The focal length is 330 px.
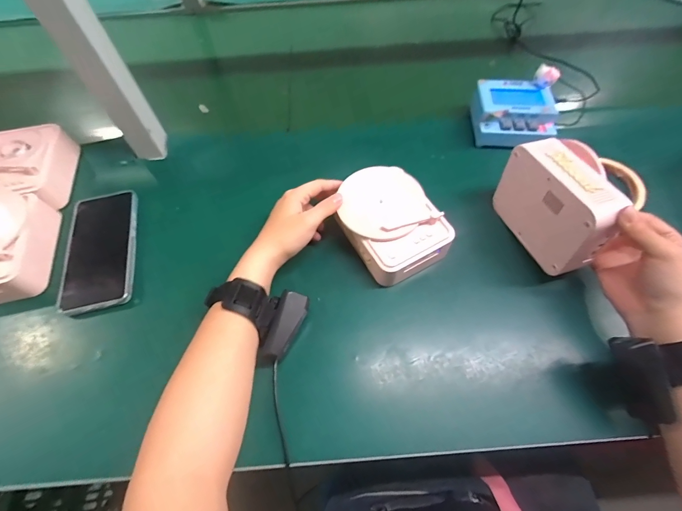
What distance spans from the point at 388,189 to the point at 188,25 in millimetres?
682

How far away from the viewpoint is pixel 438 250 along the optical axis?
372 mm

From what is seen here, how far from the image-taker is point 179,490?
0.789 feet

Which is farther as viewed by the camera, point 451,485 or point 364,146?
point 364,146

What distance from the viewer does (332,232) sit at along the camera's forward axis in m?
0.44

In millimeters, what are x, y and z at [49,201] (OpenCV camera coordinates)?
(-382, -71, 438)

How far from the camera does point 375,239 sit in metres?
0.37

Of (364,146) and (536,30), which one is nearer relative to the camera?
(364,146)

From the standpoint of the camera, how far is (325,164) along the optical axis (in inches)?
32.20

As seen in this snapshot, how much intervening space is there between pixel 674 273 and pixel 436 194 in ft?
1.31

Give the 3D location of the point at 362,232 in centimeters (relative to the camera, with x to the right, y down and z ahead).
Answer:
(2.4, -2.6, 37.1)

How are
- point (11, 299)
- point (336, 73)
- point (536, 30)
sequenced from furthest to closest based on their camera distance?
point (536, 30), point (336, 73), point (11, 299)

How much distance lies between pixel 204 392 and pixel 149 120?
37.7cm

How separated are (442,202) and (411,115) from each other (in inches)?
6.87

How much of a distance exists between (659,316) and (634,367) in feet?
0.18

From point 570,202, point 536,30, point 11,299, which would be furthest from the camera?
point 536,30

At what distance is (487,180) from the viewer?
0.54m

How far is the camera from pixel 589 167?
329mm

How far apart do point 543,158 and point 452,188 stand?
26.5 centimetres

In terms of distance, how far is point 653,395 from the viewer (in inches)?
11.10

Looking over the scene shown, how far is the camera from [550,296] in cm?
39.5

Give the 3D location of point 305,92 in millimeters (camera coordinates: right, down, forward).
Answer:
(-83, -381, 780)

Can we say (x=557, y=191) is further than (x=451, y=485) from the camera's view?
No
